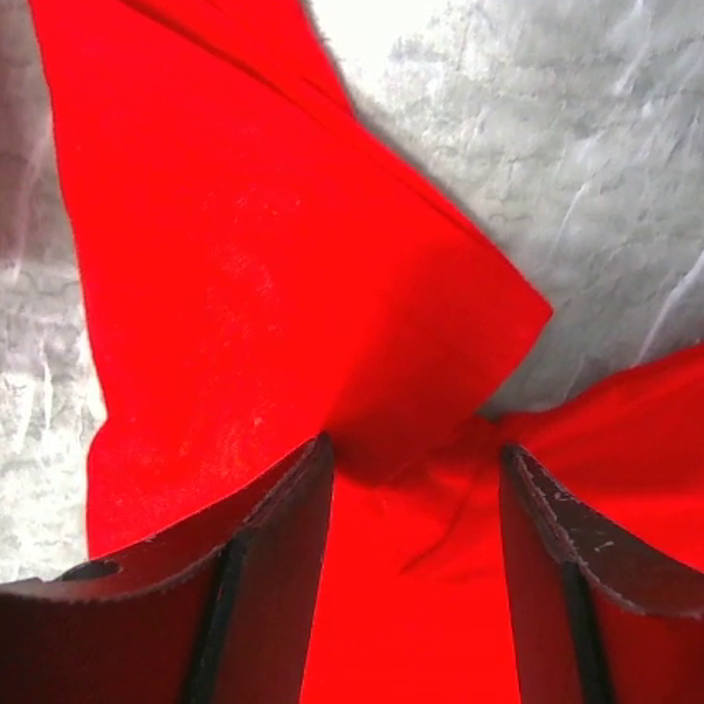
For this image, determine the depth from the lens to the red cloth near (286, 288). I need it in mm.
143 millimetres.
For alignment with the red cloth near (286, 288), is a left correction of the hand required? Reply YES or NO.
YES.
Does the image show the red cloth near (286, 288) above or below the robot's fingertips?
Above.
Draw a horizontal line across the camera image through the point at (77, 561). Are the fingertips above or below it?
Above.
